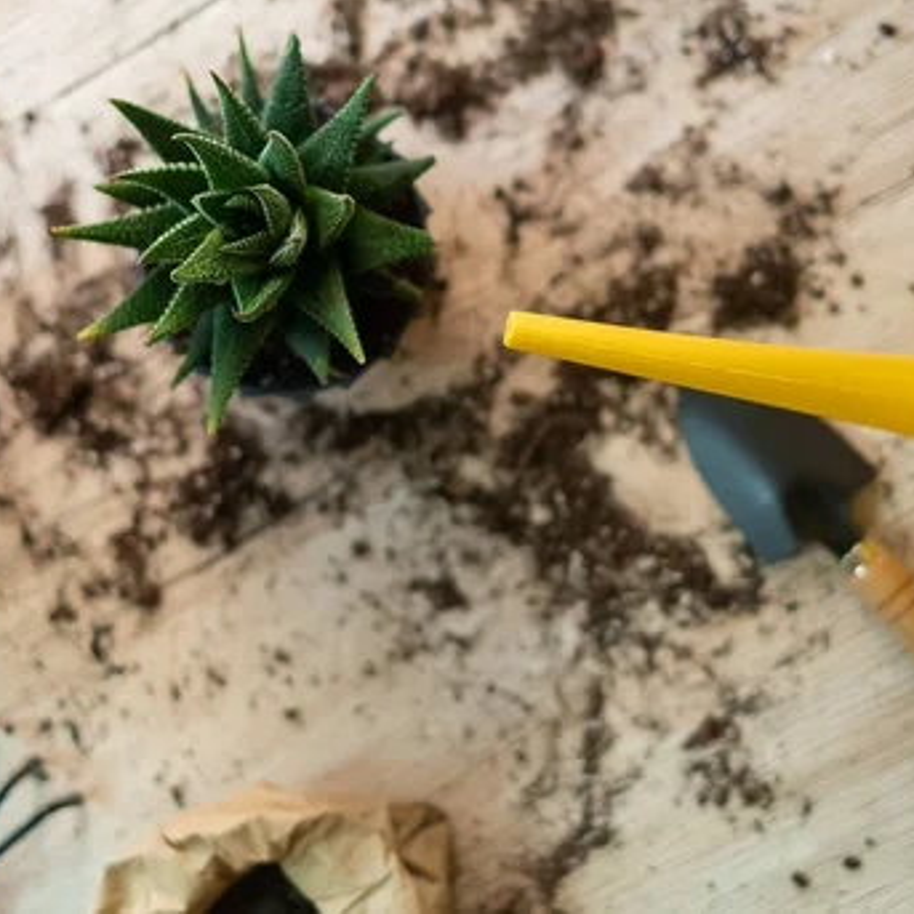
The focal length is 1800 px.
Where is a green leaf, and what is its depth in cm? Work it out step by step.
Pixel: (126, 227)
Opposite edges: (54, 235), (187, 214)
Apparent span = √((187 − 54)² + (235 − 214)²) = 135 px
Real span ≈ 4.6 cm
Distance = focal length × real span / apparent span = 1800 × 4.6 / 135 = 61.3 cm
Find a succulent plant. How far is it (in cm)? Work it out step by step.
Pixel: (259, 227)
Opposite edges: (153, 342), (371, 78)
Apparent span = √((371 − 153)² + (342 − 78)²) = 342 px
Real span ≈ 11.5 cm
Distance = focal length × real span / apparent span = 1800 × 11.5 / 342 = 60.5 cm
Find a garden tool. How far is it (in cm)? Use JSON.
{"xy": [835, 512], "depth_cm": 67.8}
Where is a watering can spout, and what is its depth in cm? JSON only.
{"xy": [771, 371], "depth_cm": 58.6}
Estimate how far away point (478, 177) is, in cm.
71.8
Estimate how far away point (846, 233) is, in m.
0.703
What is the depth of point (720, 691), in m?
0.695
